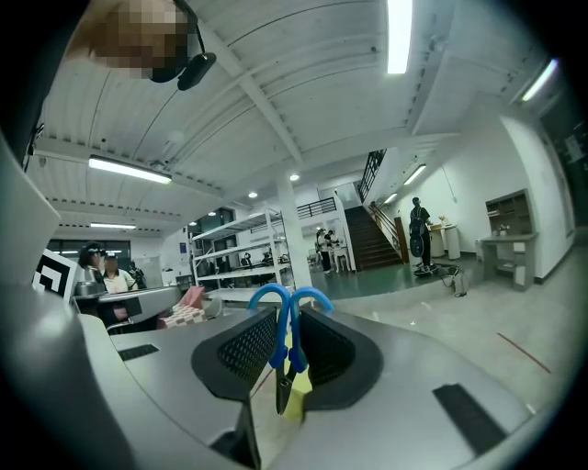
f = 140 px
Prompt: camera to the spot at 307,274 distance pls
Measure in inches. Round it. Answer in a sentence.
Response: The spot at 307,274 lies at roughly 88 in from the camera.

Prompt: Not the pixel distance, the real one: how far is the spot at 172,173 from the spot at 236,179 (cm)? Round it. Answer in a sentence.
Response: The Euclidean distance from the spot at 172,173 to the spot at 236,179 measures 121 cm.

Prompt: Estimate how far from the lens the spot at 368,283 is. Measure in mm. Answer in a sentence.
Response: From where the picture was taken, the spot at 368,283 is about 2426 mm away.

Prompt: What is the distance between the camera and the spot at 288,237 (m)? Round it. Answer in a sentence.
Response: Measured from the camera, the spot at 288,237 is 2.29 m away.

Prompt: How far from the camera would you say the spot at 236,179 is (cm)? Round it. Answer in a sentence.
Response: The spot at 236,179 sits 260 cm from the camera.

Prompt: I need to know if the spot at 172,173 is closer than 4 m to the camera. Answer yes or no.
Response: yes

